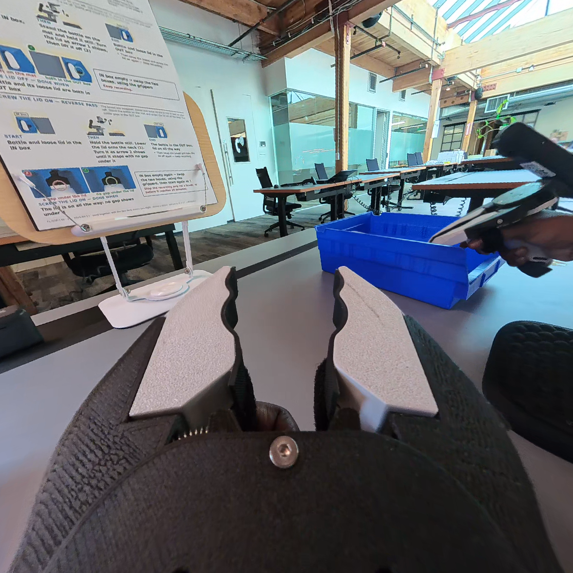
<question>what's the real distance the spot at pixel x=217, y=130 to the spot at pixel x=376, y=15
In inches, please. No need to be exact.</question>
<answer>Around 124in</answer>
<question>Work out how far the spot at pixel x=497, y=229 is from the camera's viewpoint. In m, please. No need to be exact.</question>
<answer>Around 0.32m</answer>
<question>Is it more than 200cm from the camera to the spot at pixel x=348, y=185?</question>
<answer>Yes</answer>
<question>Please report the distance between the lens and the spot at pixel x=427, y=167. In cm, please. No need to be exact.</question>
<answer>Around 453cm</answer>
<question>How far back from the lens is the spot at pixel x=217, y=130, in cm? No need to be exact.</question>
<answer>Around 465cm</answer>
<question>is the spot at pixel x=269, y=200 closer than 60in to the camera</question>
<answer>No</answer>
